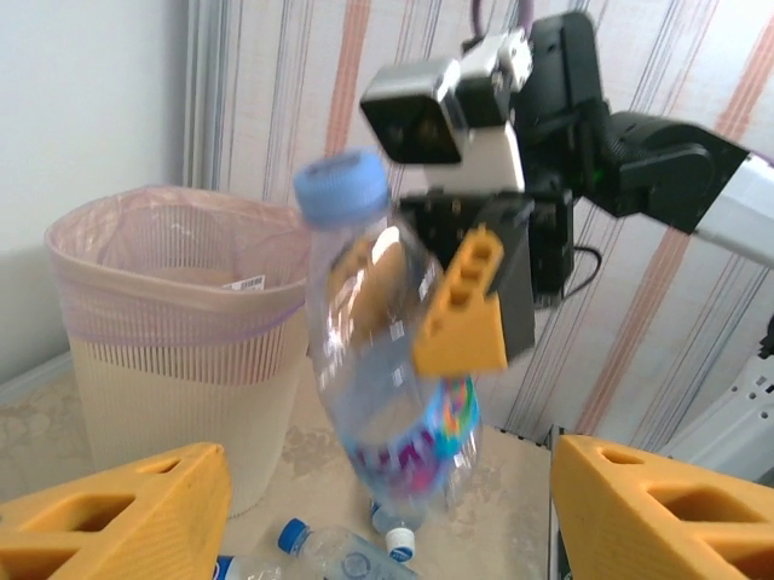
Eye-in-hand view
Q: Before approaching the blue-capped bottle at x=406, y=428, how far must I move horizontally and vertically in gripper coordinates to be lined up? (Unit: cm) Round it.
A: right: 1, down: 6
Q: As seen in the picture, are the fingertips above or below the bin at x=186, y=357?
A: below
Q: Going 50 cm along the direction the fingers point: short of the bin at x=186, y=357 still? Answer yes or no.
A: no
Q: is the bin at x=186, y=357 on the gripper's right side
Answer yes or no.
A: no
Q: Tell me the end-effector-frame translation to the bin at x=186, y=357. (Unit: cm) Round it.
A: left: 17, down: 16, forward: 27
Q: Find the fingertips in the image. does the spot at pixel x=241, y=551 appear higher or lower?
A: lower
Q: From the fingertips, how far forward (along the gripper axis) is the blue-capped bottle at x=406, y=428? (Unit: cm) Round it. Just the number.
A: 7
